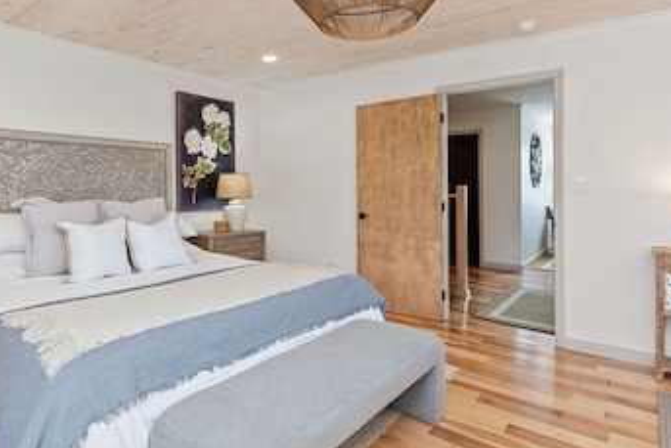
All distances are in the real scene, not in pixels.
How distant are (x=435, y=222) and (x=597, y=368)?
4.86 feet

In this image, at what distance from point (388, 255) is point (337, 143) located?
1.21 meters

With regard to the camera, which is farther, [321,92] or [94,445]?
[321,92]

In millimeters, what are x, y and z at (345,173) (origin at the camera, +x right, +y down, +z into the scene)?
(43, -536, 4666)

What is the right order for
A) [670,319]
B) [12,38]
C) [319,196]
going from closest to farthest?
1. [12,38]
2. [670,319]
3. [319,196]

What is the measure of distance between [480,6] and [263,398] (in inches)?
104

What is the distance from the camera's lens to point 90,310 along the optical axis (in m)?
1.82

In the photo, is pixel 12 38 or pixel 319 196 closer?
pixel 12 38

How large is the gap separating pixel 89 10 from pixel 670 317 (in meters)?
4.22

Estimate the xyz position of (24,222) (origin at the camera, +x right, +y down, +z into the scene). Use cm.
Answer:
(-192, -1, 254)

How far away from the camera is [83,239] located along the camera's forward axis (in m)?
2.39

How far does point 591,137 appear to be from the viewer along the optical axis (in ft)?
11.7

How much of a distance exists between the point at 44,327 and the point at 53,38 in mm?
2541

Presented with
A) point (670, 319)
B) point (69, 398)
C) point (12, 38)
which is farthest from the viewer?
point (670, 319)

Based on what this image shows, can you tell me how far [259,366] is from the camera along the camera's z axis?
6.20 feet

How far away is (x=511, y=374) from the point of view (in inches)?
126

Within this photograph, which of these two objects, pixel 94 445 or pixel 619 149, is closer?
pixel 94 445

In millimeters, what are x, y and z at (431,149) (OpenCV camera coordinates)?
(770, -668, 4117)

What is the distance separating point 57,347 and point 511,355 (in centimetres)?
302

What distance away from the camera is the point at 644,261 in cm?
348

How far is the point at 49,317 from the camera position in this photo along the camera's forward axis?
167 centimetres

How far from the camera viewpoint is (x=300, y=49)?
3.68 meters

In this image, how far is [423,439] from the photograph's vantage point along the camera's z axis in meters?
2.36
